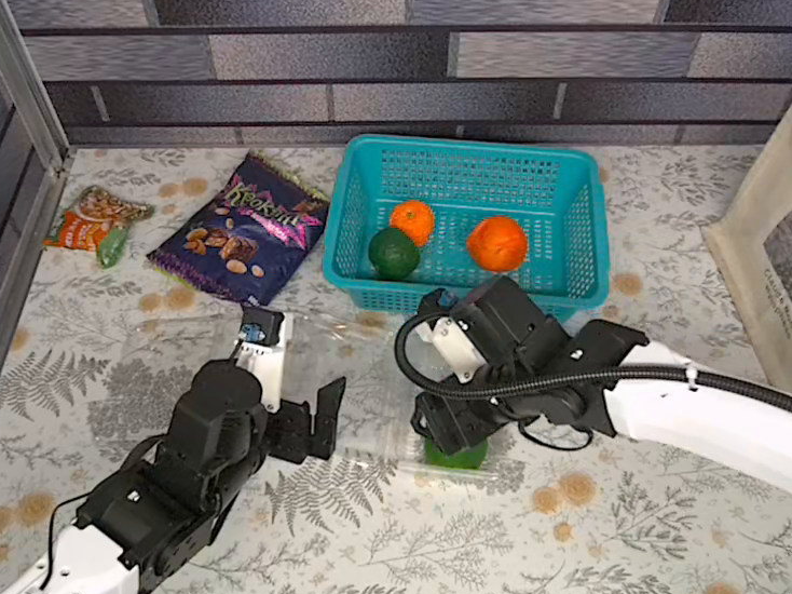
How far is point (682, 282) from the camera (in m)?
1.079
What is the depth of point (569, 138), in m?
1.275
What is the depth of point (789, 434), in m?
0.496
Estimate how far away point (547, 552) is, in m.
0.854
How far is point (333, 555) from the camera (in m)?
0.849
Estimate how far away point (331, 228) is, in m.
1.015
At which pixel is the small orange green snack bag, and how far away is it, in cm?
(99, 221), 109.1 cm
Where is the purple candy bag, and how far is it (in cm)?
(247, 239), 105.5 cm
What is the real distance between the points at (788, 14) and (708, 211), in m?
0.295
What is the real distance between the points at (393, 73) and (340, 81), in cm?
8.2
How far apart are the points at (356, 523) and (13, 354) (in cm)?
50.0
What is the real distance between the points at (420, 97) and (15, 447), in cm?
73.1
